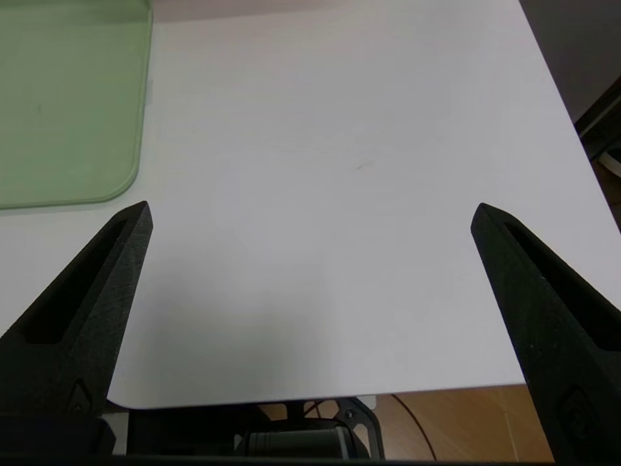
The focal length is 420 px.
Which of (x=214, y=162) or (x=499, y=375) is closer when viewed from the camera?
(x=499, y=375)

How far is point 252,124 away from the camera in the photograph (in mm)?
394

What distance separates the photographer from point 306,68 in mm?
425

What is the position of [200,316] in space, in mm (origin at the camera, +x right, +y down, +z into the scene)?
(-85, 65, 317)

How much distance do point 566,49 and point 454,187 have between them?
628 millimetres

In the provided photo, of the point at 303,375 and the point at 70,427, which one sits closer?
the point at 70,427

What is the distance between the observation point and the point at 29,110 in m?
0.386

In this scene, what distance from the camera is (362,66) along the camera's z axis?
0.428 meters

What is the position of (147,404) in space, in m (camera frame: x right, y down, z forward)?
(-0.117, 0.123, 0.289)

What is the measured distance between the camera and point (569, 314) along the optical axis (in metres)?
0.084

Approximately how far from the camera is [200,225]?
0.348 metres

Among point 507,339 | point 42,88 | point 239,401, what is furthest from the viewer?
point 42,88

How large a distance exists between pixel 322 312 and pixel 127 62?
12.69 inches

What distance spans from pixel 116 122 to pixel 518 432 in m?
1.086

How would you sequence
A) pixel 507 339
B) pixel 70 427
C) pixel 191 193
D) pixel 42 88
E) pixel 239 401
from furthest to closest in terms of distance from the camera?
pixel 42 88 > pixel 191 193 > pixel 507 339 > pixel 239 401 > pixel 70 427

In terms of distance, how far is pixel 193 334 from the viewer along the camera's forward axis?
12.26 inches

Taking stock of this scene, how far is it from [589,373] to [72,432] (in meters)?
0.083

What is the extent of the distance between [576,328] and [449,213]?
0.963 feet

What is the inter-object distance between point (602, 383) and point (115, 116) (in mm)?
417

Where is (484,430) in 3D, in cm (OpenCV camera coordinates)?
(40.5, 46.5, 101.5)

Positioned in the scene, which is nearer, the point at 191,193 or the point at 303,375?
the point at 303,375

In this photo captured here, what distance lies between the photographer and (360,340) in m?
0.317

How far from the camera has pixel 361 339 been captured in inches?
12.49
